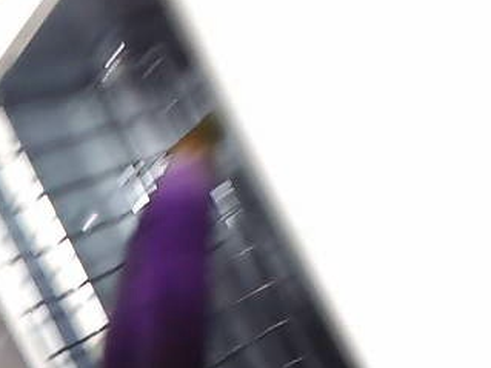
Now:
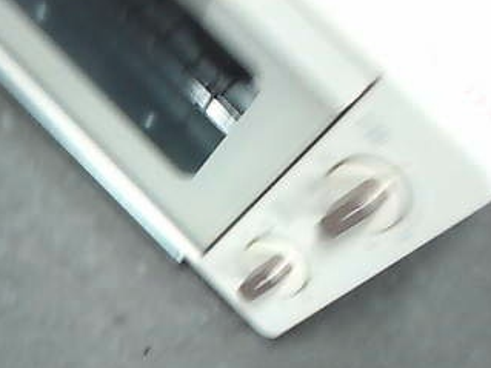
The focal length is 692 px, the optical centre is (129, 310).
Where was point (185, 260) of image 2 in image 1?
out of view
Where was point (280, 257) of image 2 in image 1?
out of view
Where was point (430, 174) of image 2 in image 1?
out of view
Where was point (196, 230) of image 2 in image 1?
out of view
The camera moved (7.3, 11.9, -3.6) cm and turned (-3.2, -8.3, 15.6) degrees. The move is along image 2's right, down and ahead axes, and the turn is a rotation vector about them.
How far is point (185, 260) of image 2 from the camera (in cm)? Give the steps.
Same point in image 1: out of view, so can't triangulate
Depth by eye ≈ 44.9 cm
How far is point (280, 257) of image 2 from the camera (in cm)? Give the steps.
Same point in image 1: out of view, so can't triangulate
Depth by eye ≈ 35.7 cm
